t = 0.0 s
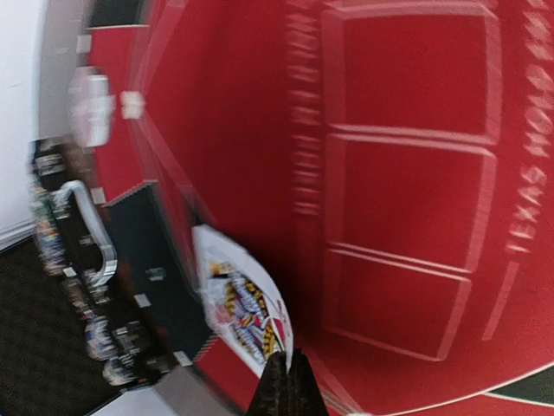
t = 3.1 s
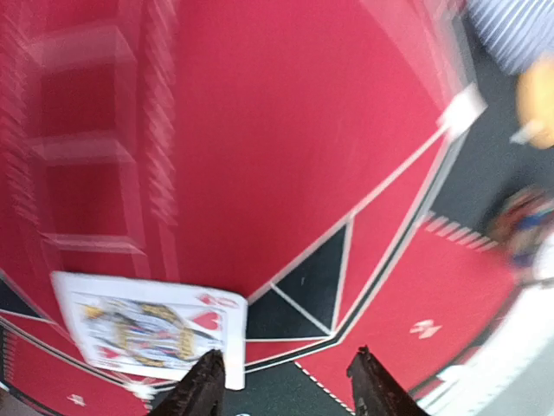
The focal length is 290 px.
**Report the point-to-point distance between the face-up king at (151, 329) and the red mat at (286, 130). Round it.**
10 cm

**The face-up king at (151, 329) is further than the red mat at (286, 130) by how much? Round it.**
2 cm

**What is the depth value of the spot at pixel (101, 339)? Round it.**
12 cm

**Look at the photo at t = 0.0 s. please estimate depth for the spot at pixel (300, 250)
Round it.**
11 cm

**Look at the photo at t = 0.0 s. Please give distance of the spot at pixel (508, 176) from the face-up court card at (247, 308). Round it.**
11 cm

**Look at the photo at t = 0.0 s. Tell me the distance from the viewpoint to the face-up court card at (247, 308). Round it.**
12 cm

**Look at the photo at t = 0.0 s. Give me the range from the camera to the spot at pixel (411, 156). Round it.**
7 cm

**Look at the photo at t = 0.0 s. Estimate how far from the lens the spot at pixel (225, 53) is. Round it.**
10 cm

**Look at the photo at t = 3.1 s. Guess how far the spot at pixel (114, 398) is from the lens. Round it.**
13 cm

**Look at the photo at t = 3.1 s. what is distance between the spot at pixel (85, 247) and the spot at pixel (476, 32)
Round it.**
19 cm

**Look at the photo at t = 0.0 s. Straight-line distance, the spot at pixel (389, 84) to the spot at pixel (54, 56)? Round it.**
36 cm

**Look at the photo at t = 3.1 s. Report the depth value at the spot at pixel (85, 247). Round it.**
10 cm

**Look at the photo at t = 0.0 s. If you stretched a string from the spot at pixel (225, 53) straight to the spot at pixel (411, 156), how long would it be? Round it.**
8 cm

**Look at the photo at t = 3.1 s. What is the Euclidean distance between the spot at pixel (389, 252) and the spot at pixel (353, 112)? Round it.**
6 cm

